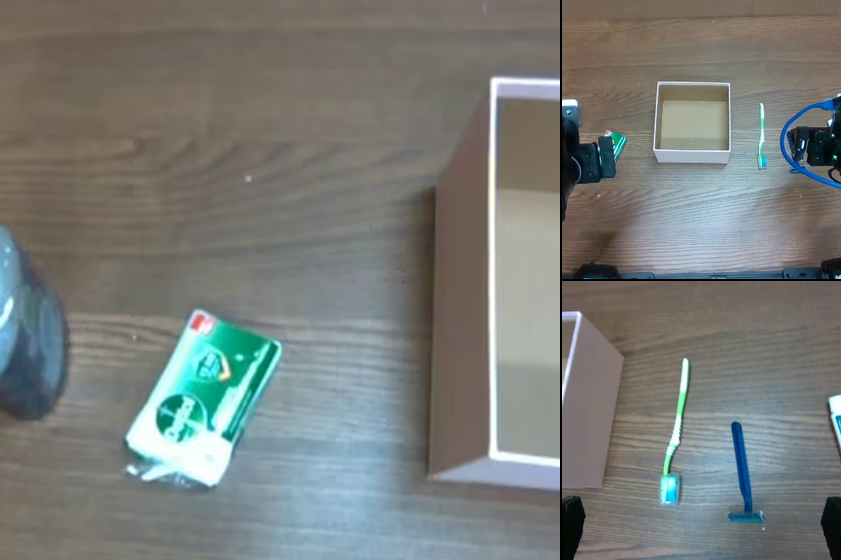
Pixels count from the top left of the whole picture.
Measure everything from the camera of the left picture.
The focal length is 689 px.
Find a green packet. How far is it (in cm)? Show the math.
Pixel: (201, 395)
Endpoints: (164, 476), (238, 325)
Size in the image = √((238 − 164)² + (476 − 325)²) = 168 px
Real size ≈ 9.4 cm
Distance = focal length × real size / size in the image = 689 × 9.4 / 168 = 38.6 cm
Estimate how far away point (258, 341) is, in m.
0.385
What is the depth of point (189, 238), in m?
0.433
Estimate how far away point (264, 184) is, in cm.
43.9
